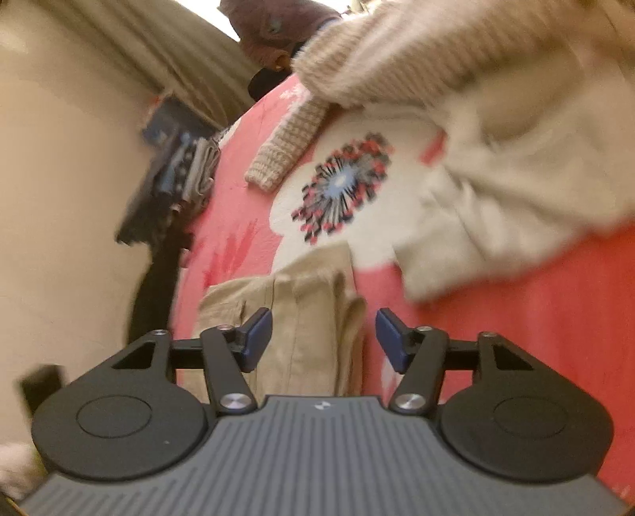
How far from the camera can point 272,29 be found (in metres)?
1.084

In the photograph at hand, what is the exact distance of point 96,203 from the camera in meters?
1.210

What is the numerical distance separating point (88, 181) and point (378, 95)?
1.624 meters

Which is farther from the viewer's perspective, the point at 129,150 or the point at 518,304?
the point at 129,150

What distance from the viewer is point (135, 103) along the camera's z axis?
1578 mm

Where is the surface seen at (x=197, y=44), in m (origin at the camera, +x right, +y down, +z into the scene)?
(-0.723, -1.209, 1.283)

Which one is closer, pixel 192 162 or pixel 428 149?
pixel 428 149

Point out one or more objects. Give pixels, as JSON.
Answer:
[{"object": "trousers", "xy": [310, 318]}]

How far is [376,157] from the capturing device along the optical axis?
11.25 inches

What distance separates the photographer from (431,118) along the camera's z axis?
239 mm

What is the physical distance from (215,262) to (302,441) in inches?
16.91

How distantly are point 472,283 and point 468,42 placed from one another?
0.173m

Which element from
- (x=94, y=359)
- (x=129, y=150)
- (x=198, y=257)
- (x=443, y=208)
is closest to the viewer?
(x=443, y=208)

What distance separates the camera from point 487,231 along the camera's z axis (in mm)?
154

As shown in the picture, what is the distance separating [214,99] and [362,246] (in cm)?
183.6

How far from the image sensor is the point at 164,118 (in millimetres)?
1491

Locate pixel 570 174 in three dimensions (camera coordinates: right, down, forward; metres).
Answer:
(0.153, -0.050, 0.131)

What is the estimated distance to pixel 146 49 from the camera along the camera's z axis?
1.249 metres
